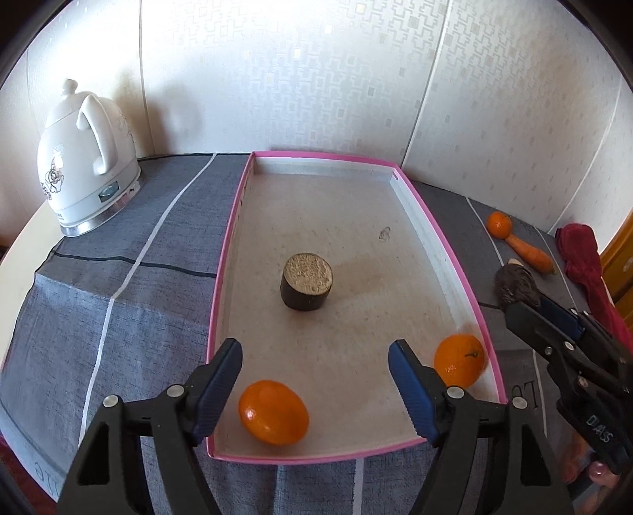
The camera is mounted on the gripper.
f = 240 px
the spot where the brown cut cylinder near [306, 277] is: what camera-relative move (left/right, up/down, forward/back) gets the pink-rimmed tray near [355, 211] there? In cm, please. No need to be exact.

5 left / 7 down / 9 back

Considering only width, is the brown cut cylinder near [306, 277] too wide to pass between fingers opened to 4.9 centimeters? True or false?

false

